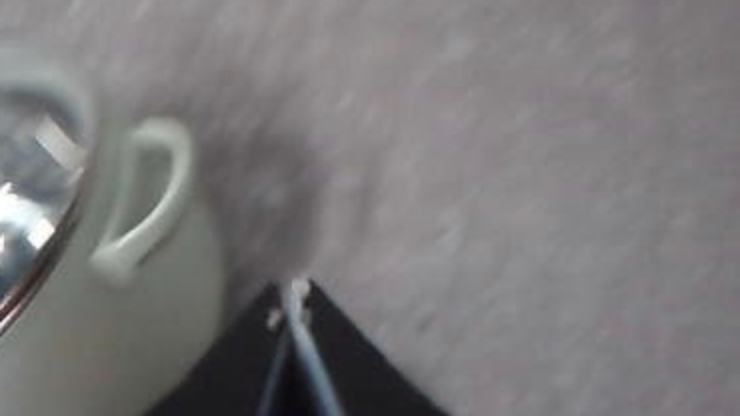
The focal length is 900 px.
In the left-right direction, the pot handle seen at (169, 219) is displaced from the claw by 5 cm left.
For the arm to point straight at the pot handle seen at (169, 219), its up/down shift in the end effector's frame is 9 cm down.
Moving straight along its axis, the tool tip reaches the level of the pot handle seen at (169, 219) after 21 cm.
